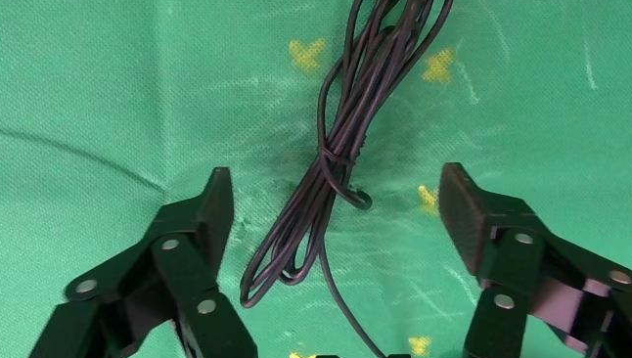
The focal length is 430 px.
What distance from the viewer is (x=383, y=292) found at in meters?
0.204

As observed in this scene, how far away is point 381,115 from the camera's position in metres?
0.178

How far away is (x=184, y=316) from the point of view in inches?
3.40

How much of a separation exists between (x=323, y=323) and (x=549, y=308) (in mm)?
115

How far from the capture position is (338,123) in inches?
6.48

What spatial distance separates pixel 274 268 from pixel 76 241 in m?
0.082

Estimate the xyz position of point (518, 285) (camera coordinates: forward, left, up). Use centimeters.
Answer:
(9.5, -4.4, -2.3)

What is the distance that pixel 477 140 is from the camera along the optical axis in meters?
0.188

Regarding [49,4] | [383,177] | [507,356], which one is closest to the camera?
[507,356]

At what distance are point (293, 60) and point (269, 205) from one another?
0.061m

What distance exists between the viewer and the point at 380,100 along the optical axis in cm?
16.2

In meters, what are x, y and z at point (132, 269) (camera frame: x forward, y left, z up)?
(0.103, 0.044, -0.022)

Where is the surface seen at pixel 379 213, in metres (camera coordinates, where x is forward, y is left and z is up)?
(0.191, -0.028, -0.015)

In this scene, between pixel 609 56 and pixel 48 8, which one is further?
pixel 609 56

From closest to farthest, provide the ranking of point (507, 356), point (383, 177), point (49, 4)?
point (507, 356), point (49, 4), point (383, 177)

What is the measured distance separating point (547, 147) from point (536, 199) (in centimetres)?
2.5

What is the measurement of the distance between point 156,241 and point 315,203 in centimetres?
7.7

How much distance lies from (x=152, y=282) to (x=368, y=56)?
11.0cm

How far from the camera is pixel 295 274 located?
0.186 metres

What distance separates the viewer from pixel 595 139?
7.77 inches

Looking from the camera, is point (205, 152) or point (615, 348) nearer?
point (615, 348)

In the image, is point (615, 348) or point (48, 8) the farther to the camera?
point (48, 8)

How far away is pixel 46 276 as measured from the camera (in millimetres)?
176
